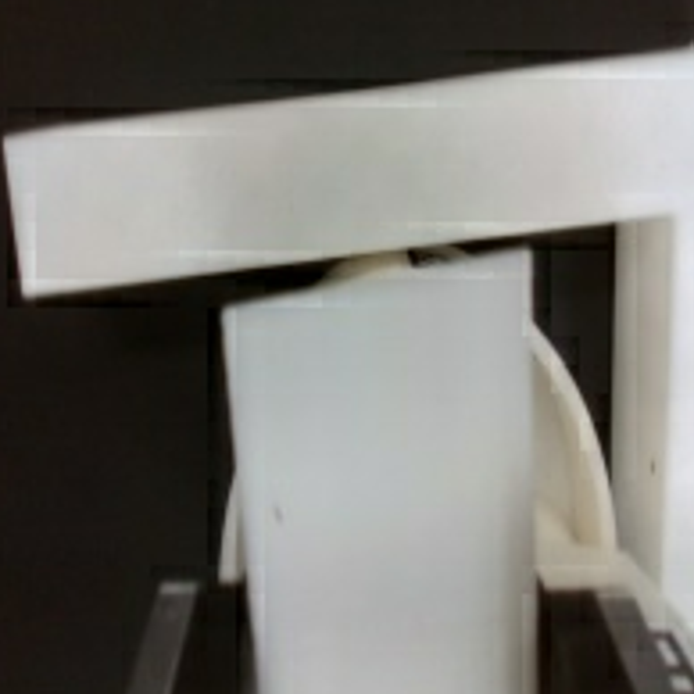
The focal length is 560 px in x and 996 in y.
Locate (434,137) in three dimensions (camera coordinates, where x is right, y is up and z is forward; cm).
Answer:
(1.9, 2.6, 12.4)

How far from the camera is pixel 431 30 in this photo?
14.9 cm

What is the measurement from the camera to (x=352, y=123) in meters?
0.123

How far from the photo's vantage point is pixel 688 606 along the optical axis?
0.142 m

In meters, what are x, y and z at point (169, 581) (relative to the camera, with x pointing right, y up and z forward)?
(-0.054, -0.040, 0.174)

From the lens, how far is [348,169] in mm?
125

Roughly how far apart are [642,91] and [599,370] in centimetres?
5.4

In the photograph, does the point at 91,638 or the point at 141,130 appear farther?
the point at 91,638

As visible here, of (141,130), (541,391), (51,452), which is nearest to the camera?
(141,130)

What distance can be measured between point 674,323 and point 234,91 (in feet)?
0.376

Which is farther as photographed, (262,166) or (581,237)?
(581,237)

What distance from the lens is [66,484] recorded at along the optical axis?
0.169m

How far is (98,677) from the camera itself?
179 mm

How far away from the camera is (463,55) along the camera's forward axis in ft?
0.493

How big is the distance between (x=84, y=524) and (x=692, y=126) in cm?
17.2

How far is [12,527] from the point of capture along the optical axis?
0.171m

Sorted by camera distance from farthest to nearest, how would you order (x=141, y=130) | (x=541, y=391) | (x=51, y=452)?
(x=51, y=452)
(x=541, y=391)
(x=141, y=130)

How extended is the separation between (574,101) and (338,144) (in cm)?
5.2

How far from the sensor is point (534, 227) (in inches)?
5.02

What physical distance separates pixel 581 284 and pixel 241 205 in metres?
0.096

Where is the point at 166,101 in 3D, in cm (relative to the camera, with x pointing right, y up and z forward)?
(-4.9, 3.7, 15.3)

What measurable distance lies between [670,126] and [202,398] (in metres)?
0.126

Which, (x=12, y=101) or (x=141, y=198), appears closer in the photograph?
(x=141, y=198)
